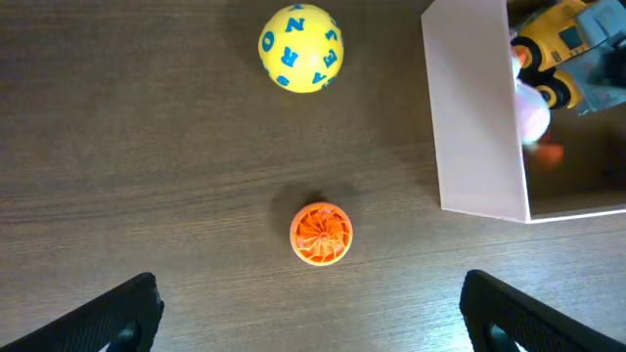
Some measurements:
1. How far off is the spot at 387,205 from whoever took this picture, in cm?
roughly 29.3 cm
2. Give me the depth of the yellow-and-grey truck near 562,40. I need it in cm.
roughly 26.0 cm
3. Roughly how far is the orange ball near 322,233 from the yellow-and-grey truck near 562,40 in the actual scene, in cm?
roughly 25.4 cm
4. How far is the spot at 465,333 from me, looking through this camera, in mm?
roughly 299 mm
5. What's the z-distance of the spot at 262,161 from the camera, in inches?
roughly 11.1 in
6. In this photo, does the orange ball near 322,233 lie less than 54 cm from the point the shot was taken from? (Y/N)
Y
